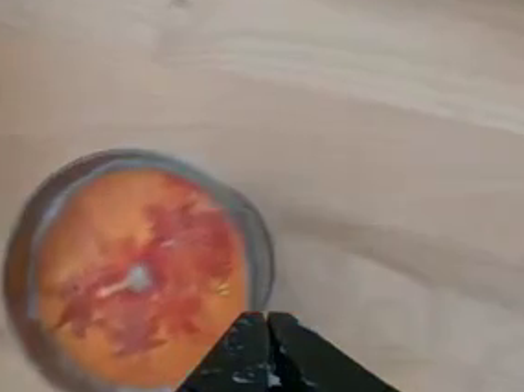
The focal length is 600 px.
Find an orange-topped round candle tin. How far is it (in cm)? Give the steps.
Position in the image: (140, 260)
Edges: (32, 356), (219, 185)
Span in the image = sqrt((219 - 32)^2 + (356 - 185)^2) = 253 px
Actual span ≈ 8.0 cm
Depth = focal length * actual span / span in the image = 600 * 8.0 / 253 = 19.0 cm
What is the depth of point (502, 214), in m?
0.234
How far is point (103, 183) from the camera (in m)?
0.188
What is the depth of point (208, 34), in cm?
25.5
